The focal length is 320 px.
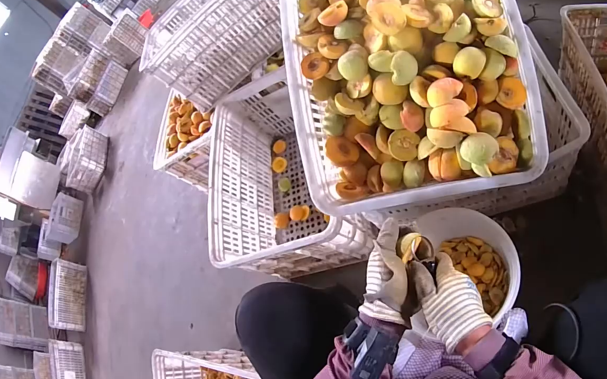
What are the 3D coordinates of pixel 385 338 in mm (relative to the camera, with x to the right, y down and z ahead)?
(83, 161, 315)

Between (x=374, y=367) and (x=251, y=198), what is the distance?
0.746 m

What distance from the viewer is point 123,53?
3.437 metres

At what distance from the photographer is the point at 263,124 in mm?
1091

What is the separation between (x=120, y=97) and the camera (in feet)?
10.213

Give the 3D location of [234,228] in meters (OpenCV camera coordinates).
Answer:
(-0.195, 0.103, 0.879)

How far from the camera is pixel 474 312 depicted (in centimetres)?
32.0

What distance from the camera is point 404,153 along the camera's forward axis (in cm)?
46.6

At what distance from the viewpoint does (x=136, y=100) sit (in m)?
2.388

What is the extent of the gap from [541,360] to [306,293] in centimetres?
34.2

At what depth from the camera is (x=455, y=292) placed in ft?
1.099

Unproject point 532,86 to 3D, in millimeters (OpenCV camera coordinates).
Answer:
(299, -153, 346)

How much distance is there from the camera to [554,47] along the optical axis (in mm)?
766

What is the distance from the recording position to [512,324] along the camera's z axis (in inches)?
16.08
